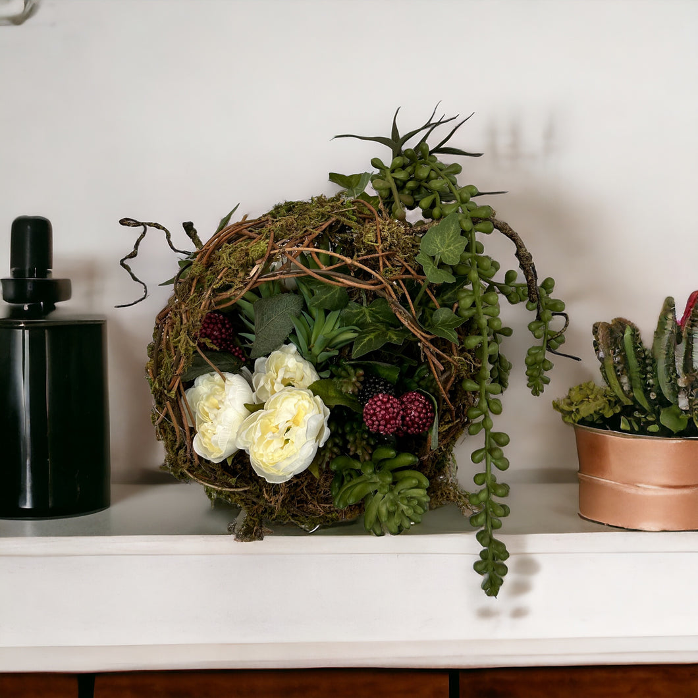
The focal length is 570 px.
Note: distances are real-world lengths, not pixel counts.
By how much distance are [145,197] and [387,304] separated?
1.36 ft

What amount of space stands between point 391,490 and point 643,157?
1.93ft

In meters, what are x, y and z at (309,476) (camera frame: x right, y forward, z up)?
(-0.04, 0.57, -0.13)

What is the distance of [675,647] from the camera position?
2.09 feet

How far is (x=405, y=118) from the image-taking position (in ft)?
2.52

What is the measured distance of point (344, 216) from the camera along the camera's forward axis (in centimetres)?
55

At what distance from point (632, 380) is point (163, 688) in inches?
23.9

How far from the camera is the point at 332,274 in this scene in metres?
0.52

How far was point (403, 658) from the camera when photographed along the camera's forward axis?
2.15 feet

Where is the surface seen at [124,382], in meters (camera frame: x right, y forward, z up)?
(-0.31, 0.78, -0.05)

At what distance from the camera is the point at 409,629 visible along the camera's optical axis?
554mm

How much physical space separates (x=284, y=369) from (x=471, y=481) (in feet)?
1.22

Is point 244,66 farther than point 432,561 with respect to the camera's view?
Yes

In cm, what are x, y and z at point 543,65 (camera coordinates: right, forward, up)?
(26, 77, 38)

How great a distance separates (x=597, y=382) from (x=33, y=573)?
0.71 metres

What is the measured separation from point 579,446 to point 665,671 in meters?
0.29

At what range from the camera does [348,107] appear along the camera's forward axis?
2.52 feet

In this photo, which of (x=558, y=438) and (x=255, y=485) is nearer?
(x=255, y=485)

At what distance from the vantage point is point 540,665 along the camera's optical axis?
667mm

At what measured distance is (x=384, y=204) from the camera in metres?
0.62

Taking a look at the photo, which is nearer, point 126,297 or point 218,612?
point 218,612
